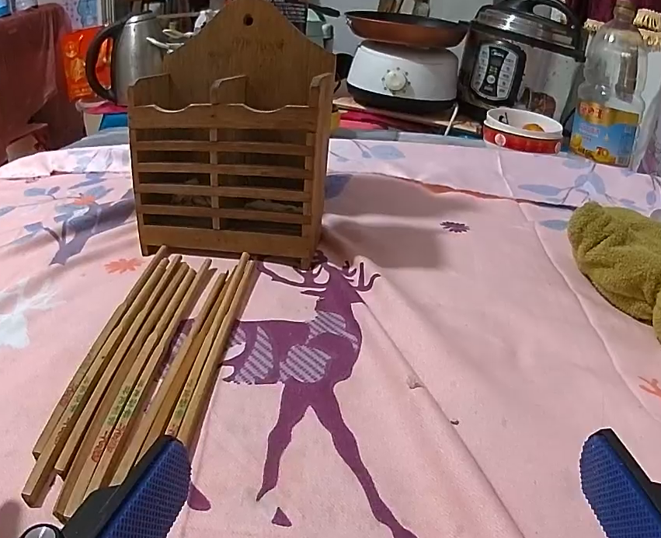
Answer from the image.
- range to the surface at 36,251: 0.361m.
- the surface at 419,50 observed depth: 0.842m.
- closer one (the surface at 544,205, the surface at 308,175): The surface at 308,175.
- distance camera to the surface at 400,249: 0.375m.
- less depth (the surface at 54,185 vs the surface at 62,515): The surface at 62,515.
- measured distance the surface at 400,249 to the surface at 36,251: 0.313m.
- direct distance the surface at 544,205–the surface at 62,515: 0.511m.
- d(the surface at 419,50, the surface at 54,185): 0.677m.
